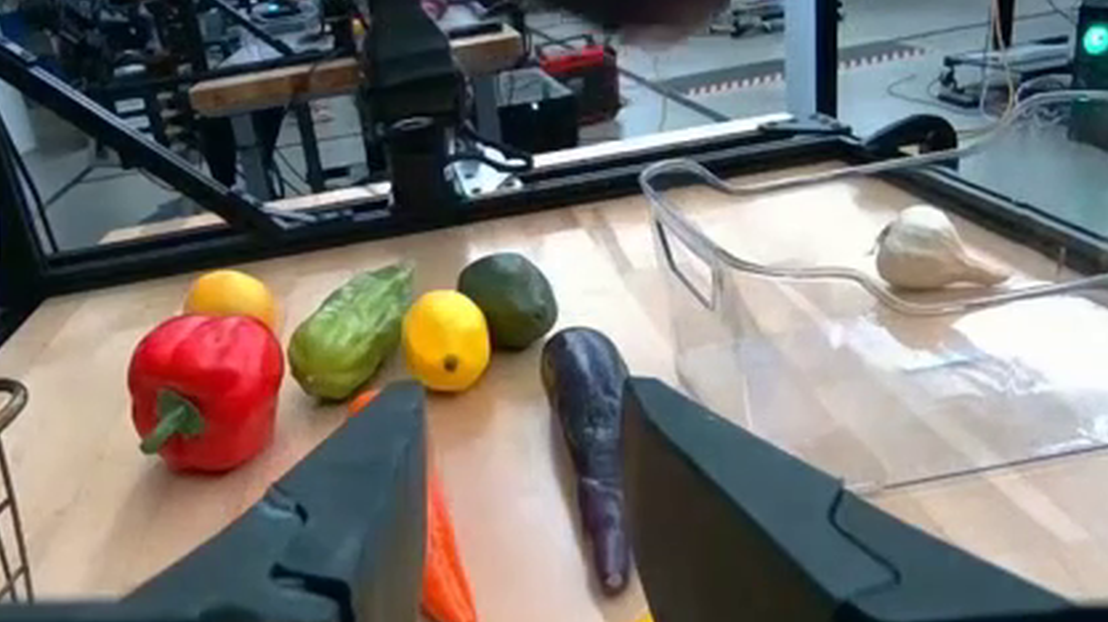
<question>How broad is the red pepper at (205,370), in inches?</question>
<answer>~2.8 inches</answer>
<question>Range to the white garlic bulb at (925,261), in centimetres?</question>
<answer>~47.9 centimetres</answer>
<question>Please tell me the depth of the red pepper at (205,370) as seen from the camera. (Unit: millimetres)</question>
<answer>~417 millimetres</answer>
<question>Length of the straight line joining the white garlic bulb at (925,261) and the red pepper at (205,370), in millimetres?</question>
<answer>~394 millimetres</answer>
